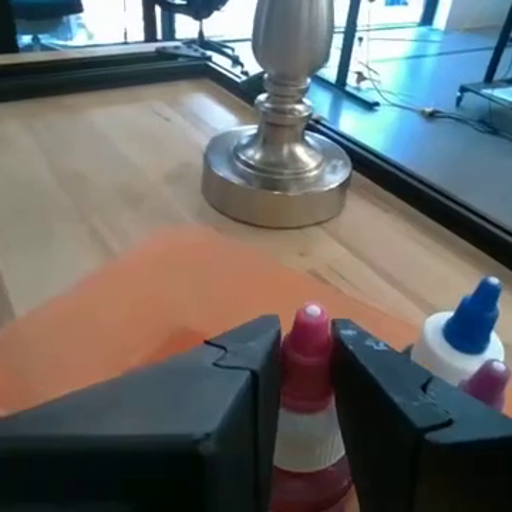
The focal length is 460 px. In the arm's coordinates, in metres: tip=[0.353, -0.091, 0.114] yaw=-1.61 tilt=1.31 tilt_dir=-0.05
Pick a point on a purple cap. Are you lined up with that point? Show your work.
Purple cap: pixel (488, 383)
Spot straight below the gripper: (311, 335)
Gap right in the picture ≈ 0.058 m
Gap up in the picture ≈ 0.013 m, ignoring height (the point only appears below the landing spot because of the viewpoint)
Picture right, in the arm's axes = (cos(yaw), sin(yaw)) = (cos(-1.61), sin(-1.61)) = (-0.039, -0.999)
Picture up, in the arm's axes = (-sin(yaw), cos(yaw)) = (0.999, -0.039)
Move = gap right × picture right + gap up × picture up = 0.058 × (-0.039, -0.999) + 0.013 × (0.999, -0.039) = (0.011, -0.058) m
Goal = tip + move = (0.353, -0.091) + (0.011, -0.058) = (0.364, -0.149) m
Length of the move = √(0.011² + (-0.058)²) = 0.059 m
Lined up (within 0.02 m)? 0.059 ≥ 0.02, so no
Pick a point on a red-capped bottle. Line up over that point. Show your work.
Red-capped bottle: pixel (303, 384)
Spot straight below the gripper: (311, 335)
Gap right in the picture ≈ -0.003 m
Gap up in the picture ≈ -0.014 m
Picture right, in the arm's axes = (cos(yaw), sin(yaw)) = (cos(-1.61), sin(-1.61)) = (-0.039, -0.999)
Picture up, in the arm's axes = (-sin(yaw), cos(yaw)) = (0.999, -0.039)
Move = gap right × picture right + gap up × picture up = -0.003 × (-0.039, -0.999) + (-0.014) × (0.999, -0.039) = (-0.014, 0.004) m
Goal = tip + move = (0.353, -0.091) + (-0.014, 0.004) = (0.339, -0.087) m
Length of the move = √((-0.014)² + 0.004²) = 0.015 m
Lined up before the move (within 0.02 m)? 0.015 < 0.02, so yes
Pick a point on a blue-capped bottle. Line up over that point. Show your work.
Blue-capped bottle: pixel (464, 334)
Spot straight below the gripper: (311, 335)
Gap right in the picture ≈ 0.052 m
Gap up in the picture ≈ 0.026 m
Picture right, in the arm's axes = (cos(yaw), sin(yaw)) = (cos(-1.61), sin(-1.61)) = (-0.039, -0.999)
Picture up, in the arm's axes = (-sin(yaw), cos(yaw)) = (0.999, -0.039)
Move = gap right × picture right + gap up × picture up = 0.052 × (-0.039, -0.999) + 0.026 × (0.999, -0.039) = (0.024, -0.053) m
Goal = tip + move = (0.353, -0.091) + (0.024, -0.053) = (0.377, -0.144) m
Length of the move = √(0.024² + (-0.053)²) = 0.058 m
Lined up before the move (within 0.02 m)? 0.058 ≥ 0.02, so no
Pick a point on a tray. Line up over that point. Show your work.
Tray: pixel (108, 334)
Spot straight below the gripper: (311, 335)
Gap right in the picture ≈ -0.097 m
Gap up in the picture ≈ 0.108 m
Picture right, in the arm's axes = (cos(yaw), sin(yaw)) = (cos(-1.61), sin(-1.61)) = (-0.039, -0.999)
Picture up, in the arm's axes = (-sin(yaw), cos(yaw)) = (0.999, -0.039)
Move = gap right × picture right + gap up × picture up = -0.097 × (-0.039, -0.999) + 0.108 × (0.999, -0.039) = (0.112, 0.093) m
Goal = tip + move = (0.353, -0.091) + (0.112, 0.093) = (0.465, 0.002) m
Length of the move = √(0.112² + 0.093²) = 0.146 m
Lined up before the move (within 0.02 m)? 0.146 ≥ 0.02, so no
